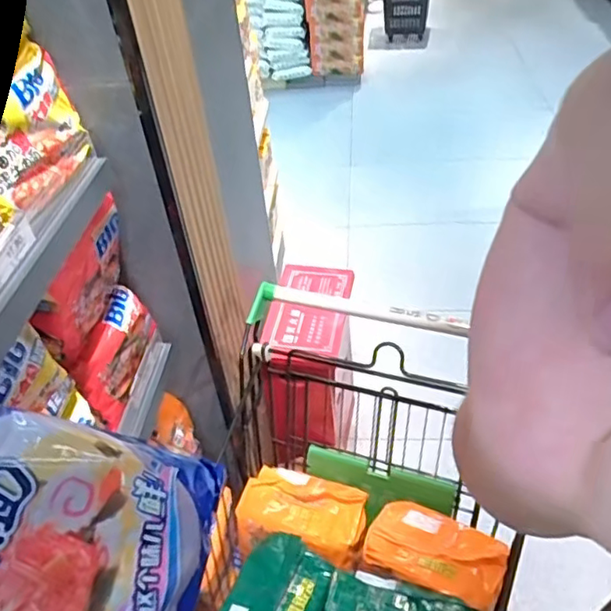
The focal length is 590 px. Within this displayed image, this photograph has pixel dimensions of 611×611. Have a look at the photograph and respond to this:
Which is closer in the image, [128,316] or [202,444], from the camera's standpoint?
[128,316]

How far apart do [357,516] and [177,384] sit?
462 mm

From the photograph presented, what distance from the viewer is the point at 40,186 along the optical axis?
2.267 ft

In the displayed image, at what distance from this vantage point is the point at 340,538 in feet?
3.16

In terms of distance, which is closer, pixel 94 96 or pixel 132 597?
pixel 132 597

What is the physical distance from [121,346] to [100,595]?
0.78 meters

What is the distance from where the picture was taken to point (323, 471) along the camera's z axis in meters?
1.07

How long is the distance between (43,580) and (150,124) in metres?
0.75

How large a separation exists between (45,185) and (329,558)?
0.69m

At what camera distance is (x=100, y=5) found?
71.0 centimetres

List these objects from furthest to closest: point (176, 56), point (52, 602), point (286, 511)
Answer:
point (286, 511), point (176, 56), point (52, 602)

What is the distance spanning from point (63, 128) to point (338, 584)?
72.4 cm

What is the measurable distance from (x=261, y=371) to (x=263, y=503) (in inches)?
9.12

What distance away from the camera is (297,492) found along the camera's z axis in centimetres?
102.1

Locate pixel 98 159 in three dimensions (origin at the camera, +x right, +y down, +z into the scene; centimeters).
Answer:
(-28.0, -19.8, 79.4)

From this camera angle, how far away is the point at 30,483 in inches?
6.06

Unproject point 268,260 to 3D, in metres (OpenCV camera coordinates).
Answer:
(-0.107, -0.129, 1.694)

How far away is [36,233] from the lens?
2.201ft

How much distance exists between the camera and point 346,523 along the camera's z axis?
0.97 m

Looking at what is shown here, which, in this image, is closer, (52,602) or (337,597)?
(52,602)

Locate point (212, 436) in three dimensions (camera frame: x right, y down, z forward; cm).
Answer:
(-20.1, 28.3, 126.4)

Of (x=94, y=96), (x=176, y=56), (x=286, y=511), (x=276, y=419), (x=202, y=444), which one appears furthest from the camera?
(x=202, y=444)

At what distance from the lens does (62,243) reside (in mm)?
719
